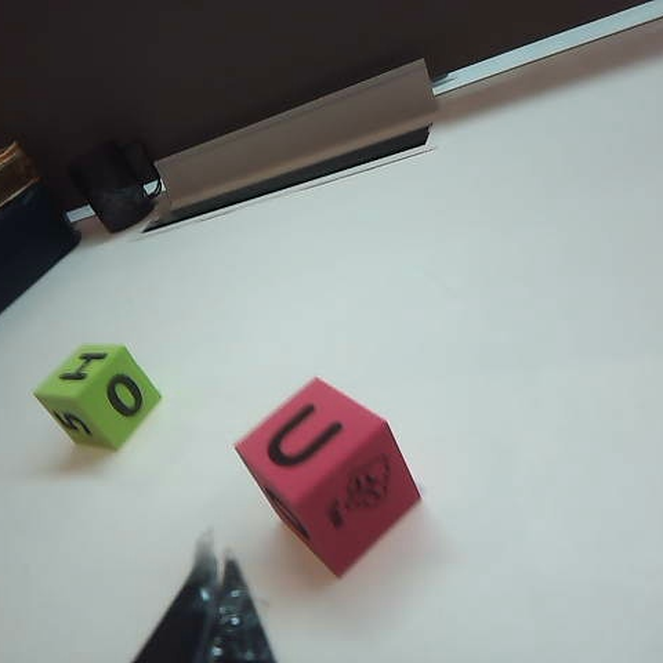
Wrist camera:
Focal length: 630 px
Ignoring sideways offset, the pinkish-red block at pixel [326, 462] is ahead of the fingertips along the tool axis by 12.4 cm.
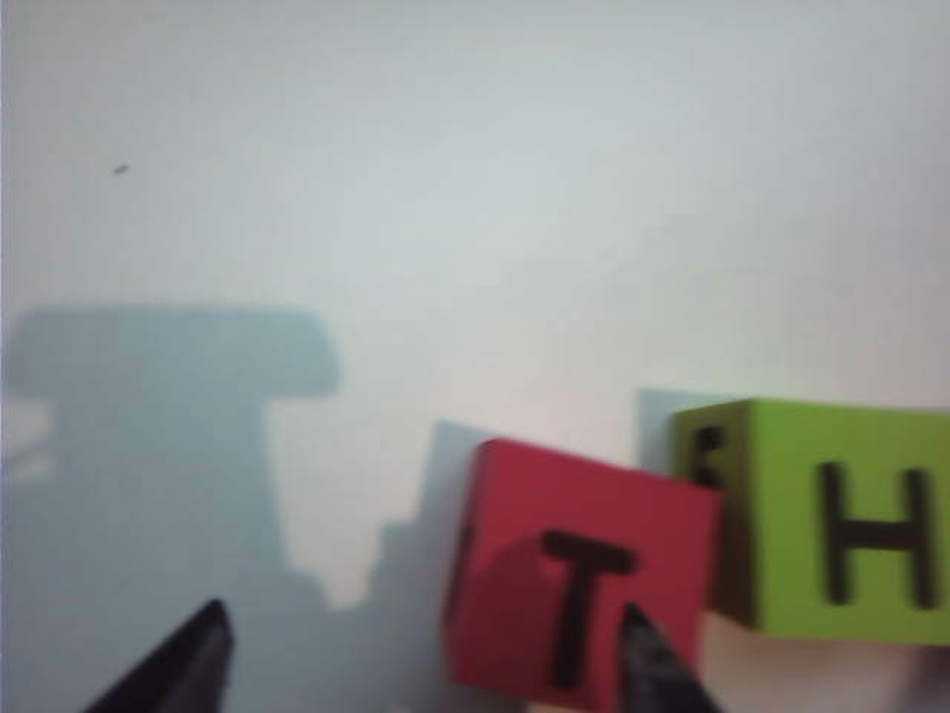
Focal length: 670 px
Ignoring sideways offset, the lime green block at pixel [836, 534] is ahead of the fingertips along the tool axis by 4.5 cm.
